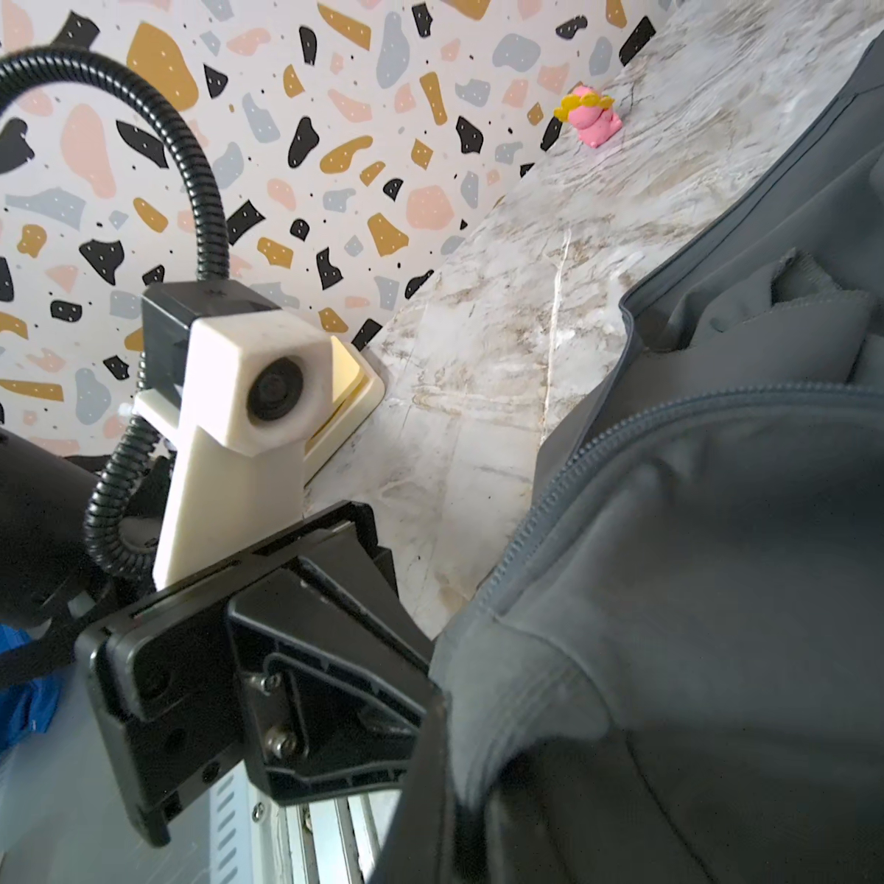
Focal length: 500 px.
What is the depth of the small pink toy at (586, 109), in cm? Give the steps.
Real size ≈ 5.8 cm
Endpoints: (570, 94), (613, 134)
Apparent size = √((613 − 570)² + (134 − 94)²) = 59 px
Depth = focal length × real size ÷ apparent size = 500 × 5.8 ÷ 59 = 49.2 cm
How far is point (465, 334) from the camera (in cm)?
48.0
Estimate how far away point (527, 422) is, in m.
0.368
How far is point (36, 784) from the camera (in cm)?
52.1
